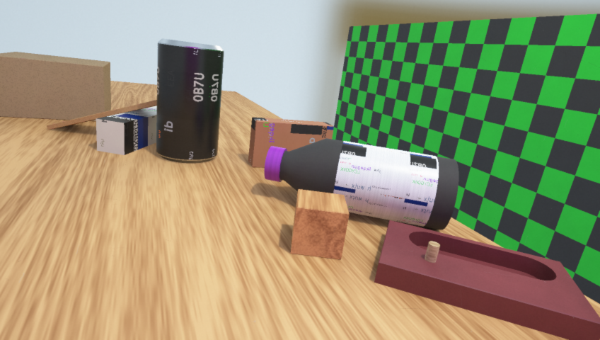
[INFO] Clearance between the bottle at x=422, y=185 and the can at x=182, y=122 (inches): 3.6
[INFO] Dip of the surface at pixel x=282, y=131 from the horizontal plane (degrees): 90
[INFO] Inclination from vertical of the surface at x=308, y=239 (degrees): 0
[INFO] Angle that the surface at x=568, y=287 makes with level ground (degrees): 0
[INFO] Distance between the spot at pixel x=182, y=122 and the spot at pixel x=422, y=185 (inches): 9.4
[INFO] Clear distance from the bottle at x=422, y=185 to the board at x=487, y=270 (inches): 0.5
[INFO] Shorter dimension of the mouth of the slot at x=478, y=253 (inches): 1.2
